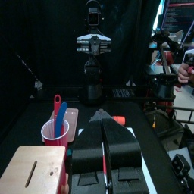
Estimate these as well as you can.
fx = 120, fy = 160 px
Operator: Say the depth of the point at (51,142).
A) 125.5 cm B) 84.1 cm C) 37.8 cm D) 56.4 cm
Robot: C
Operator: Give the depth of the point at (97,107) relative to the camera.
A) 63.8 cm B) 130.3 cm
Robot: A
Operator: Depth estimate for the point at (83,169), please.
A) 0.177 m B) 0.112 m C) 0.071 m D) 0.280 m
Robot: C
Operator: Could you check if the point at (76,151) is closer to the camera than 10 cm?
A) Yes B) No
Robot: A
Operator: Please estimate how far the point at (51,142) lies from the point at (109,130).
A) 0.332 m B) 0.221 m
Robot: A
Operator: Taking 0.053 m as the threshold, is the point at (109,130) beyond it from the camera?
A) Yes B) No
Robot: A
